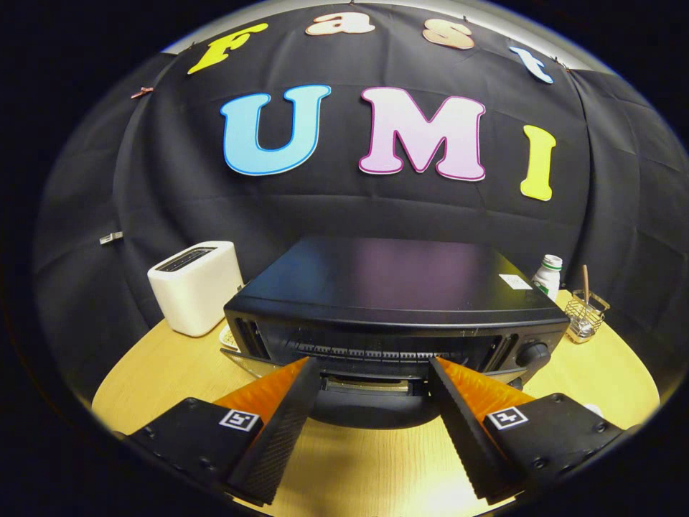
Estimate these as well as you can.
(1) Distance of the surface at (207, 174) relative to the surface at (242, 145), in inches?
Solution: 5.9
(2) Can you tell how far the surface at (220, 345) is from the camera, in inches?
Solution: 15.0
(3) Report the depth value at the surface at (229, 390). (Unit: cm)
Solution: 27.6
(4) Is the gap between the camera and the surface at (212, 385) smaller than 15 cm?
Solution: no
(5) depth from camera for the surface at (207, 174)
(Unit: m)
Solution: 0.582
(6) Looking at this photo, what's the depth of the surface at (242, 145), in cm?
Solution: 55.5
